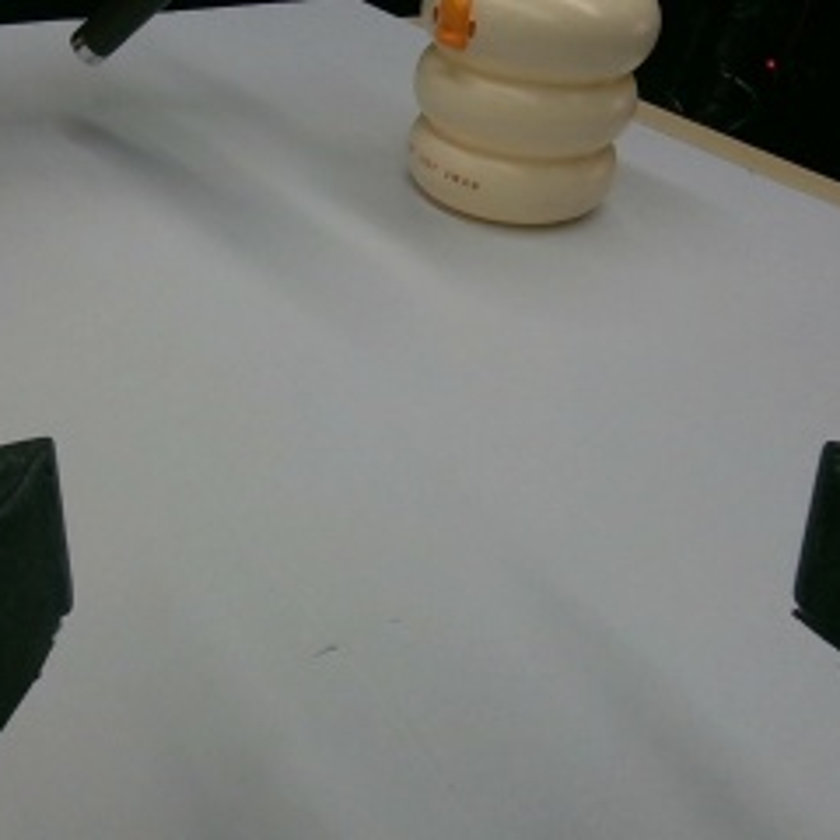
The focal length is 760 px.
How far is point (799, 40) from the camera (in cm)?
164.5
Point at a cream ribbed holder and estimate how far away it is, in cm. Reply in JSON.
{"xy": [523, 82], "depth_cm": 31.6}
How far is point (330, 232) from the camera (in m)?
0.346
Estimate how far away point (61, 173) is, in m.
0.373
